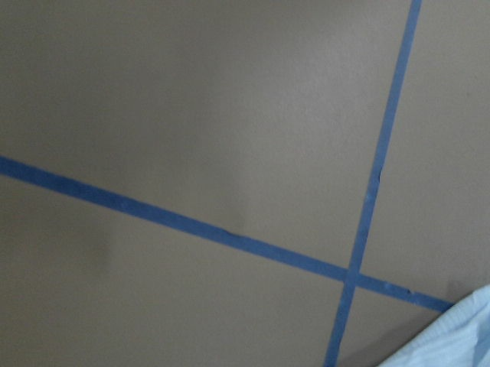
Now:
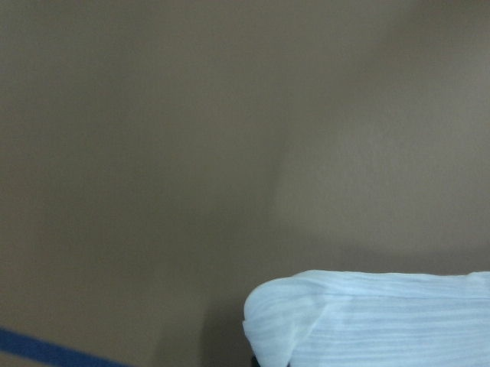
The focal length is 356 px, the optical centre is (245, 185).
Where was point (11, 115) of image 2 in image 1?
out of view
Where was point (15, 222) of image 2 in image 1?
out of view
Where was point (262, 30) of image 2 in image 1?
out of view
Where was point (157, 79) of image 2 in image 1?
out of view
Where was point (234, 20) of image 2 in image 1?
out of view
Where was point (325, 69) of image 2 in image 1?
out of view
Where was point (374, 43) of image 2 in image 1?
out of view
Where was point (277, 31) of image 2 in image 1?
out of view
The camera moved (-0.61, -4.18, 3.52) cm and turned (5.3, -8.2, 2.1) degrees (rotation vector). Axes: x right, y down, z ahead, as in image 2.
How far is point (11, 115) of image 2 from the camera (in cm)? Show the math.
Same point in image 1: out of view, so can't triangulate
Estimated depth ≈ 19.5 cm
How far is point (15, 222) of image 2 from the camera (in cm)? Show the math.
Same point in image 1: out of view, so can't triangulate
Estimated depth ≈ 18.4 cm
